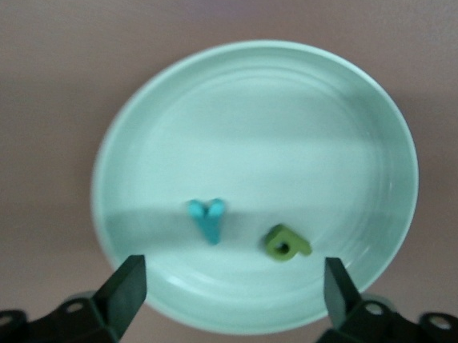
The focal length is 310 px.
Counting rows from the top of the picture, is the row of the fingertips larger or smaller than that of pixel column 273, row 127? larger
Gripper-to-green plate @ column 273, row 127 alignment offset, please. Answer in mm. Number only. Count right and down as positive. [+21, -71]
